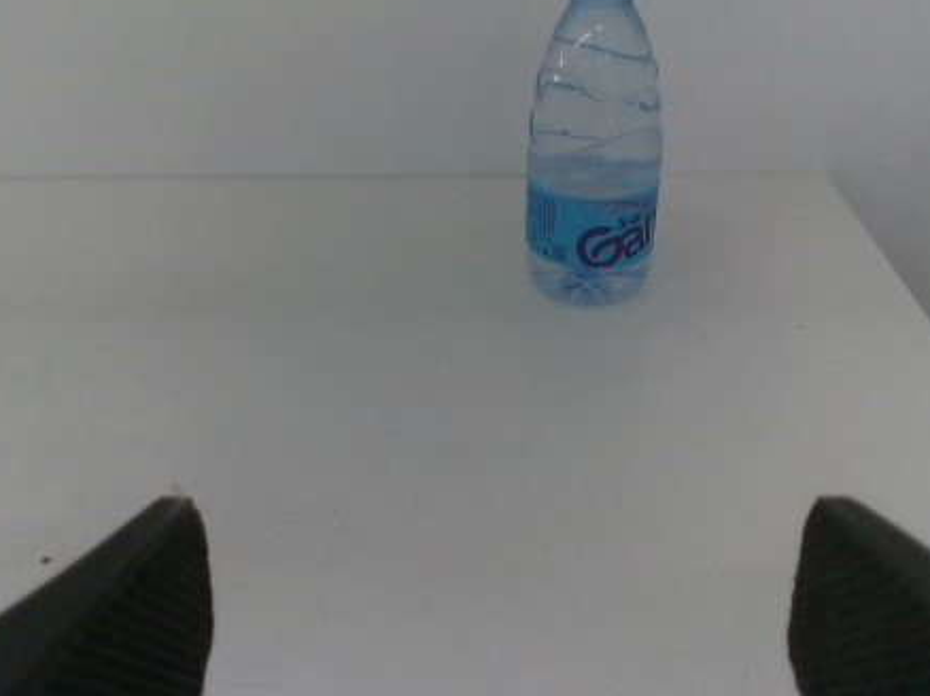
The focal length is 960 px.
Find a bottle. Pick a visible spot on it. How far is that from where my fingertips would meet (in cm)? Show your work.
Where the fingertips would meet: pixel (497, 577), depth ≈ 11.9 cm
Bottle: pixel (595, 141), depth ≈ 44.0 cm
Forward = object depth − fingertip depth = 44.0 − 11.9 = 32.1 cm
Right of the fingertips ≈ 6.5 cm
Down from the fingertips ≈ -11.4 cm
Straight-line distance = √(forward² + right² + down²) = √(32.1² + 6.5² + (-11.4)²) = 34.7 cm
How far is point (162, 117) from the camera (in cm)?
61.2
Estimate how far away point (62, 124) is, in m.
0.617
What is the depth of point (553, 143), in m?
0.447
